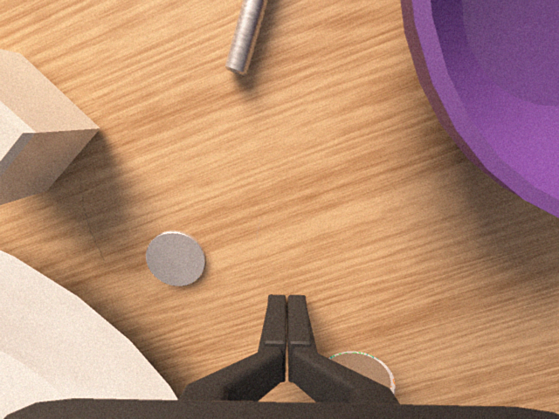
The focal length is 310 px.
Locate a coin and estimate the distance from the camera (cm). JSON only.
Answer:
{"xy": [175, 257], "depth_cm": 10.8}

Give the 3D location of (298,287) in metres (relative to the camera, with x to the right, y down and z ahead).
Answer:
(0.007, 0.028, 0.113)

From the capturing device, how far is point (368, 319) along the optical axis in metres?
0.116

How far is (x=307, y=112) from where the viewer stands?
95mm

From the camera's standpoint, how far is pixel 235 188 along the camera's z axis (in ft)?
0.336

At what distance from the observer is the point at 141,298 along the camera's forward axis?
0.115 m

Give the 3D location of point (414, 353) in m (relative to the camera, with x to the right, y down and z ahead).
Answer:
(0.051, 0.055, 0.120)

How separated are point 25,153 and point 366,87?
3.58 inches

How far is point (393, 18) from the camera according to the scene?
88mm

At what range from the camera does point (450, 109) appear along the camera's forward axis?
2.28 inches

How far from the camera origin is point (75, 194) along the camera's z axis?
104 mm

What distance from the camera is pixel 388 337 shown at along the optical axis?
4.64 inches

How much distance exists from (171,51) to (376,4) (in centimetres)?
5.9
